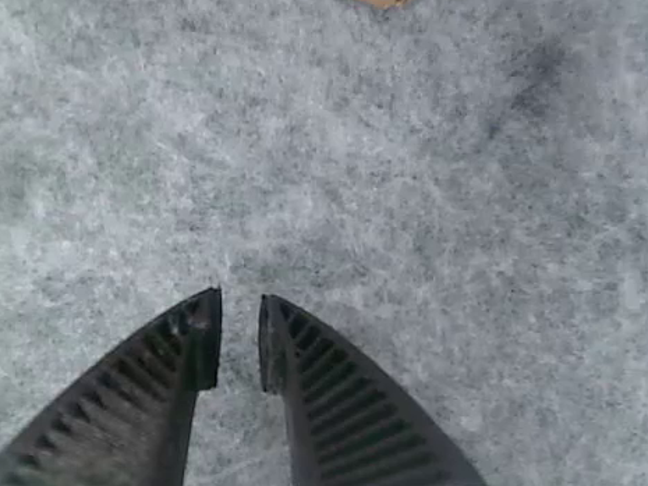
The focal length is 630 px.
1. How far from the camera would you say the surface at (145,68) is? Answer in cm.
14.0 centimeters
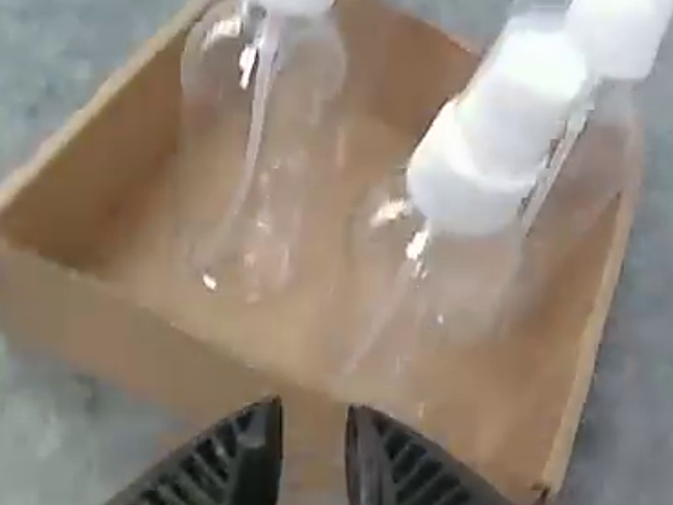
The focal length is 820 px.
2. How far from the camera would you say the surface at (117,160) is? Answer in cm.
28.5 centimeters
